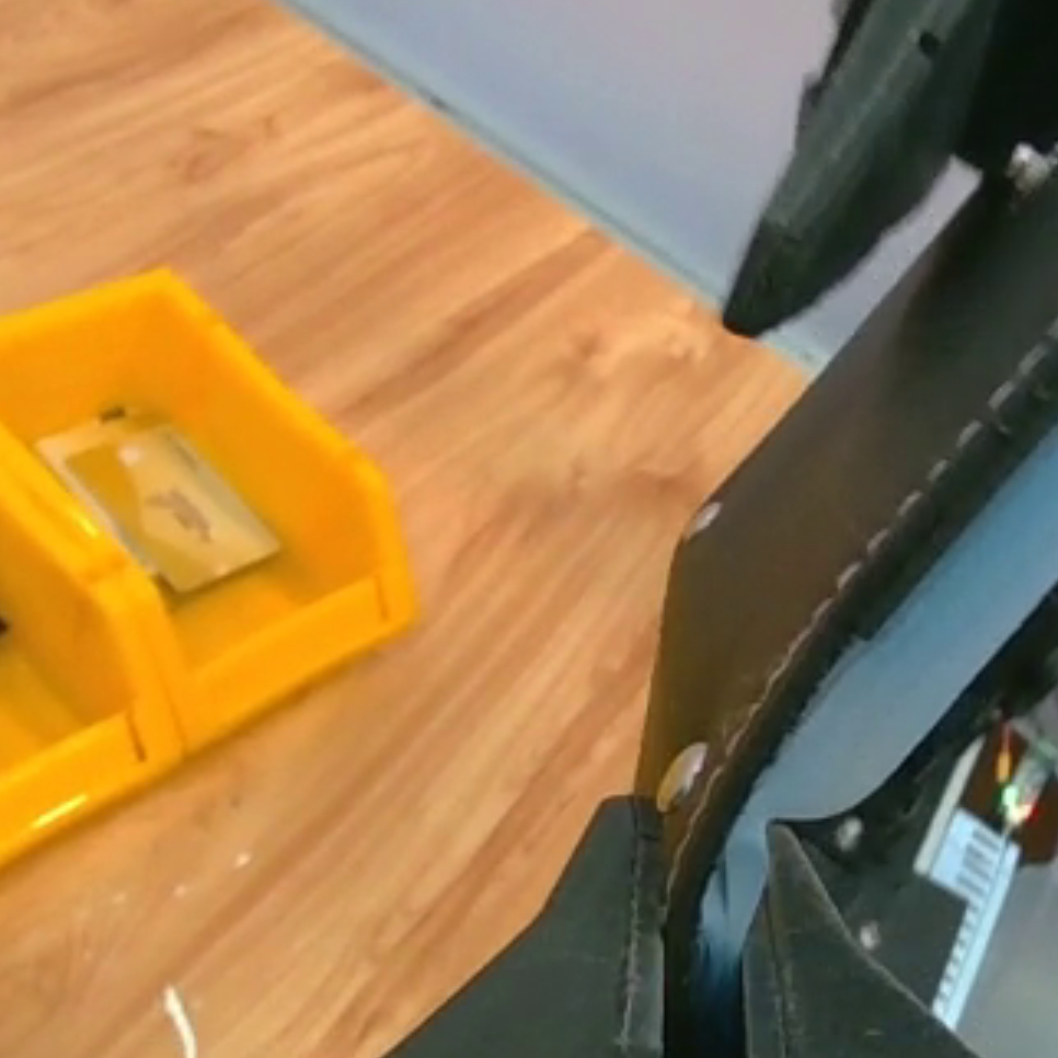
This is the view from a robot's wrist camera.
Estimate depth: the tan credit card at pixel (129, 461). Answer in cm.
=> 61.7 centimetres
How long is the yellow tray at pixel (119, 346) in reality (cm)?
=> 18.5 centimetres
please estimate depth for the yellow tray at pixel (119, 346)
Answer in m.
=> 0.602 metres
